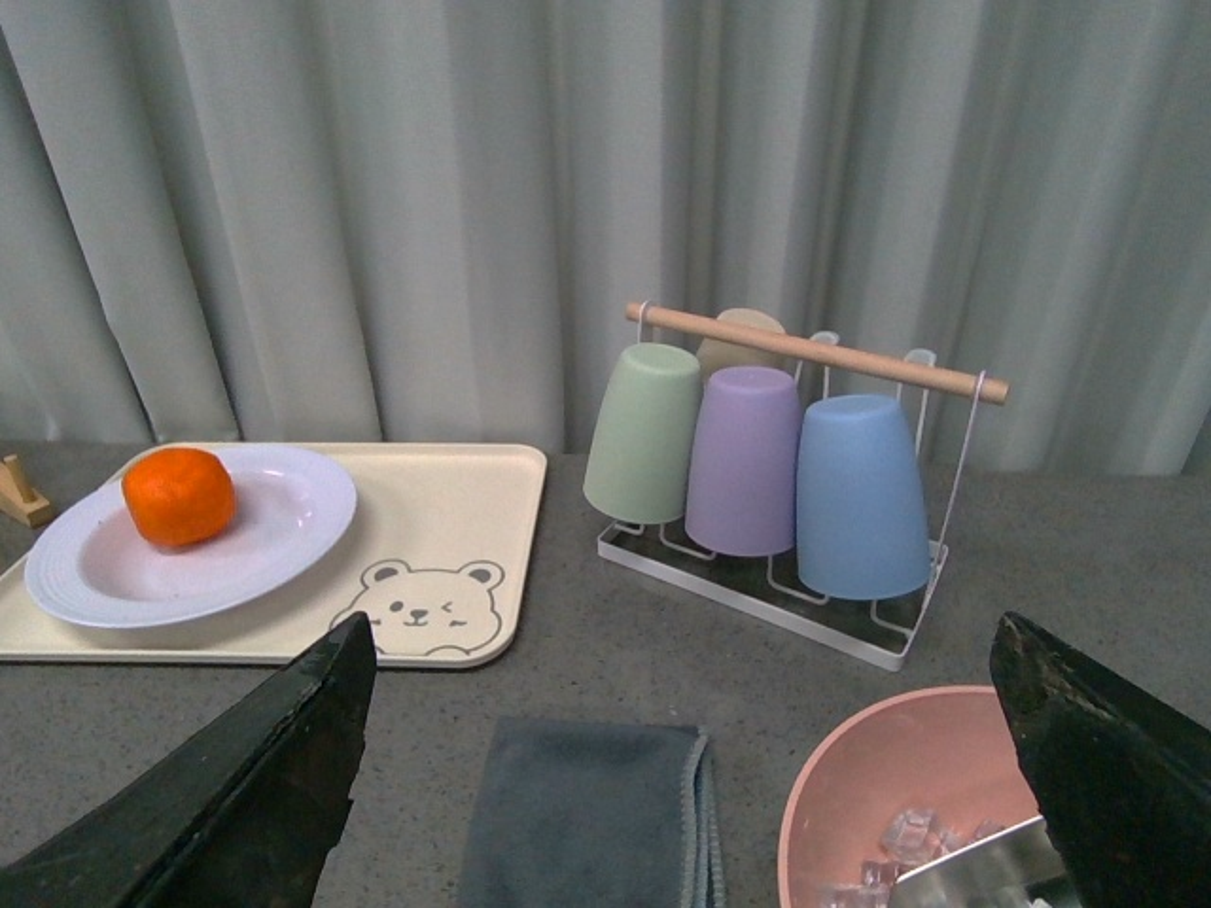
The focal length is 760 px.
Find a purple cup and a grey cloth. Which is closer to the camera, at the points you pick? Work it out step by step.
Purple cup: pixel (742, 460), depth ≈ 45.8 cm
Grey cloth: pixel (591, 816), depth ≈ 37.6 cm
Comparison: 37.6 < 45.8
Answer: grey cloth
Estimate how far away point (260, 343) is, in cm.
65.9
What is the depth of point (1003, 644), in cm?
9.8
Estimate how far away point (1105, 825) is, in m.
0.08
